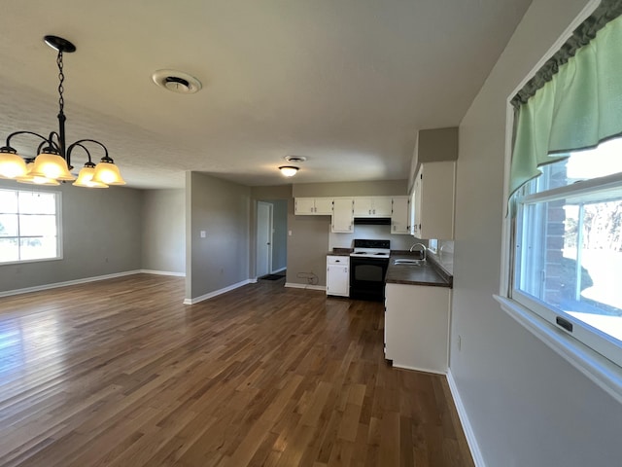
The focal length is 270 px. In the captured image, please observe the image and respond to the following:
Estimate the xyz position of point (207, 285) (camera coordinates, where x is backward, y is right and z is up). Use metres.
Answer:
(-5.29, -2.03, -1.02)

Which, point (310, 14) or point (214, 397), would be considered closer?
point (310, 14)

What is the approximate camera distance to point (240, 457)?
5.35 ft

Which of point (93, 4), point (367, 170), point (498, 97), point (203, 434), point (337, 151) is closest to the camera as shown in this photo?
point (93, 4)

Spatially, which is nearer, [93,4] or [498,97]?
[93,4]

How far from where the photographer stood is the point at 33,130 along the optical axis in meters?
2.79

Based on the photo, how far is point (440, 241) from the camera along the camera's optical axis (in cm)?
338

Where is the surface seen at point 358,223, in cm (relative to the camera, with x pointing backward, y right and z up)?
(-561, 98, 21)

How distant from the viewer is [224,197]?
18.9 feet

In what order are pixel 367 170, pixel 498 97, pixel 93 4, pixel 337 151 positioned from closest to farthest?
pixel 93 4 → pixel 498 97 → pixel 337 151 → pixel 367 170

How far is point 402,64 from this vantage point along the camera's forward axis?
1569mm

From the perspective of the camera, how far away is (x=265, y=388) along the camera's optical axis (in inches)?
92.0

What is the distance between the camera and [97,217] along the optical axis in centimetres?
669

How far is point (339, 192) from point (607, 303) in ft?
16.7

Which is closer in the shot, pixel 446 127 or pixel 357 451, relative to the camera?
pixel 357 451

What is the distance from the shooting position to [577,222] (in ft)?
2.84

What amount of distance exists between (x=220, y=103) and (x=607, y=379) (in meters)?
2.42

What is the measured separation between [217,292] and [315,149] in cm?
376

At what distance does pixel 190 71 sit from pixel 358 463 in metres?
2.57

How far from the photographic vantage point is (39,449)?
5.49ft

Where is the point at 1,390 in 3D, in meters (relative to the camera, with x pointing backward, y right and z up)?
(-2.26, -2.60, -1.32)

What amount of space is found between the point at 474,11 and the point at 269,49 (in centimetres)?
97

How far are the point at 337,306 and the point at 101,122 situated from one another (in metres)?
4.10
